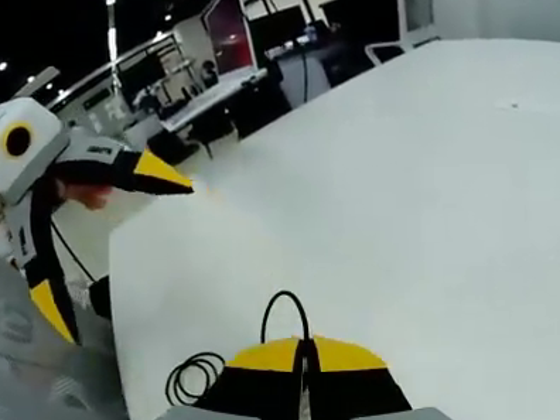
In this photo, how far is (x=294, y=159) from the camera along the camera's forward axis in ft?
1.469

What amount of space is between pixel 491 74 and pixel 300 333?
0.572m

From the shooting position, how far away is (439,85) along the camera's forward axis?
47.3 centimetres

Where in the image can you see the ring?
(267, 317)

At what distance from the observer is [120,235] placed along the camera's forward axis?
1.643 feet

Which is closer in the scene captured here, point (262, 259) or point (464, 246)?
point (464, 246)

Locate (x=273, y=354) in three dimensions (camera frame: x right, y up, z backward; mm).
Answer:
(-3, -47, -90)

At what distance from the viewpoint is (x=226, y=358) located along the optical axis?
0.691 ft

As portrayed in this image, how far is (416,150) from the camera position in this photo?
0.330 metres

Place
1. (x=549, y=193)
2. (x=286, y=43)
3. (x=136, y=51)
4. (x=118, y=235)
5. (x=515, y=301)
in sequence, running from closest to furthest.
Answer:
1. (x=515, y=301)
2. (x=549, y=193)
3. (x=118, y=235)
4. (x=286, y=43)
5. (x=136, y=51)

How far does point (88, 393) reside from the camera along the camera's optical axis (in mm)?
204

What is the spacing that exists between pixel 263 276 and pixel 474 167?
0.782ft

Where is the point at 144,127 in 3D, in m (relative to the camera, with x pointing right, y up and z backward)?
(-1.619, 0.938, -3.198)

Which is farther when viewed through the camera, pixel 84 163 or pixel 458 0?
pixel 458 0

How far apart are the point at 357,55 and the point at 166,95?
3110mm

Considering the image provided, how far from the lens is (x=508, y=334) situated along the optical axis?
5.13 inches

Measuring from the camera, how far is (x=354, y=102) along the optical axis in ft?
1.842

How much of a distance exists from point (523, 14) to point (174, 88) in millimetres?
4154
